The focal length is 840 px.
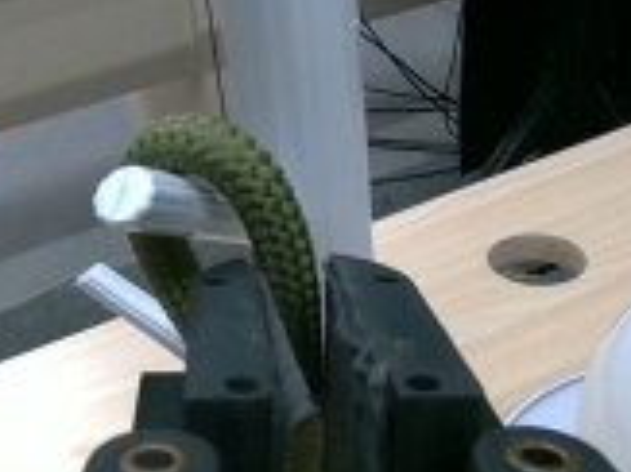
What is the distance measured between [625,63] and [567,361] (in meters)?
1.149

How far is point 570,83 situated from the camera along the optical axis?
142.0cm

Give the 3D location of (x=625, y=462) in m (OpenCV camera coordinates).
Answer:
(0.078, 0.058, 0.221)

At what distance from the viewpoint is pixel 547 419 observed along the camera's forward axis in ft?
1.094

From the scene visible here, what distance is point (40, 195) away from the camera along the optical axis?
1.995m

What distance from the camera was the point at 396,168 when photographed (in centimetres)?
185.2

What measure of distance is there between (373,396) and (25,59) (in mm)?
1541

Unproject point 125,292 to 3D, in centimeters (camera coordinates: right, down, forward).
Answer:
(-3.9, 1.2, 17.0)

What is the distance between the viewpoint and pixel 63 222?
73.75 inches

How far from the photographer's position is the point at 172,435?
0.072 m

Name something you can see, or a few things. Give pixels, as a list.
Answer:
- green braided cord (241, 199)

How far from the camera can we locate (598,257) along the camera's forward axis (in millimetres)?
457

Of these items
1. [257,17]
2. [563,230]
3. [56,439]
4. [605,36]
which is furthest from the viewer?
[605,36]

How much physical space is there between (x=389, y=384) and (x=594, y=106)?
1446mm

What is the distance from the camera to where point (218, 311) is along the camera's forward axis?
0.093 metres

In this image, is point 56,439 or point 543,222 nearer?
point 56,439

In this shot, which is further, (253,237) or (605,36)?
(605,36)
